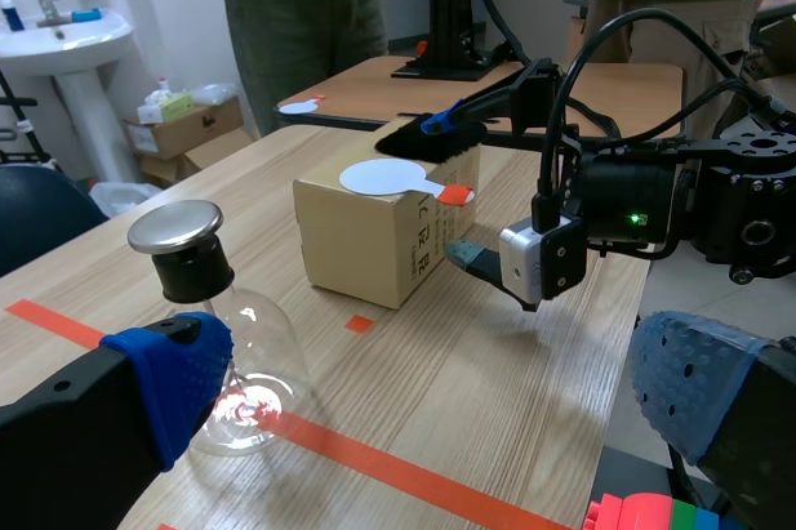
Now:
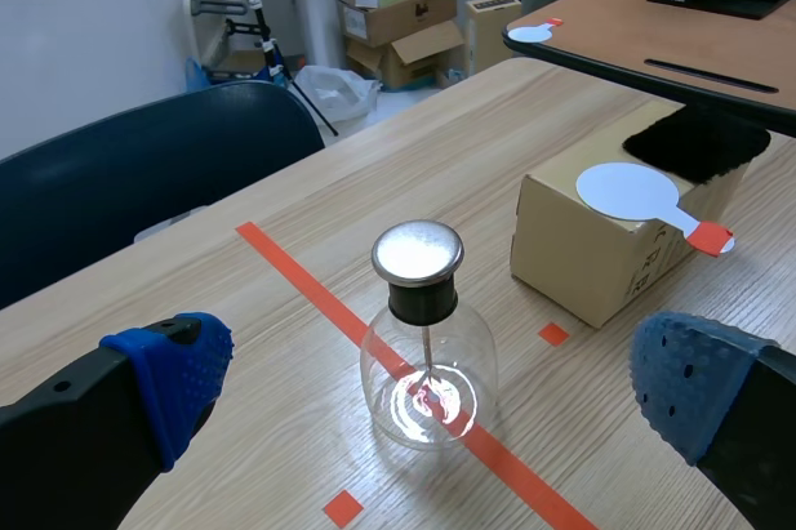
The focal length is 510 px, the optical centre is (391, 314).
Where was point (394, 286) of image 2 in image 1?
[159, 260]
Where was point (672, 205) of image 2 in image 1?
[422, 179]
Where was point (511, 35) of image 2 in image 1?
[282, 110]
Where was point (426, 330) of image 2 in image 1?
[206, 309]
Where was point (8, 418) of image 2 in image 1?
on the gripper
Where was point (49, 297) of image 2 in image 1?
out of view
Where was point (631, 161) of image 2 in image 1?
[383, 157]
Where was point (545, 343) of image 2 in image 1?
[352, 333]
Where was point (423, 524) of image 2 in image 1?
[257, 527]
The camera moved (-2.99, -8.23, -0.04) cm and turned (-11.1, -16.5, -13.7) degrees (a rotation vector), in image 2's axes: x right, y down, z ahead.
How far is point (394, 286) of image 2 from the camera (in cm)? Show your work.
In image 1: (159, 260)
Lens distortion: small
With the camera's turn undone = (159, 260) rotated by (11.1, 16.5, 13.7) degrees = (342, 130)
Shift in y = 130 − 286 = -156 px
Pixels from centre = 130 − 314 = -184 px
Depth = (focal length × move down − pixels from centre × move ahead) / shift = (510 × (-8.23) − (-184) × (-0.04)) / (-156) = (-4197.3 − 7.36) / (-156) = -4204.66 / (-156) = 27.0 cm
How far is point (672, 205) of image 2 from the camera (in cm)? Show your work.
In image 1: (422, 179)
Lens distortion: small
With the camera's turn undone = (422, 179) rotated by (11.1, 16.5, 13.7) degrees = (634, 84)
Shift in y = 84 − 205 = -121 px
Pixels from centre = 84 − 314 = -230 px
Depth = (focal length × move down − pixels from centre × move ahead) / shift = (510 × (-8.23) − (-230) × (-0.04)) / (-121) = (-4197.3 − 9.2) / (-121) = -4206.5 / (-121) = 34.8 cm
